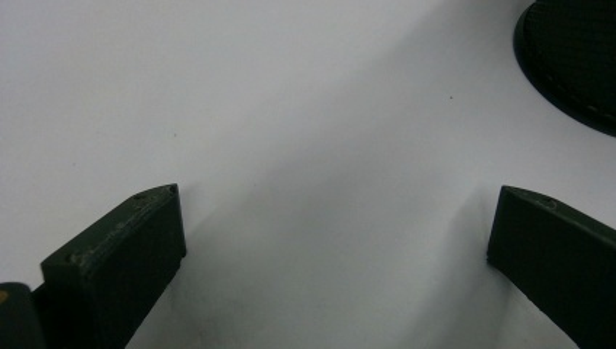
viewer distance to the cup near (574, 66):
120 mm
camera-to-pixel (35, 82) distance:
133 mm
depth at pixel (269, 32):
143 mm
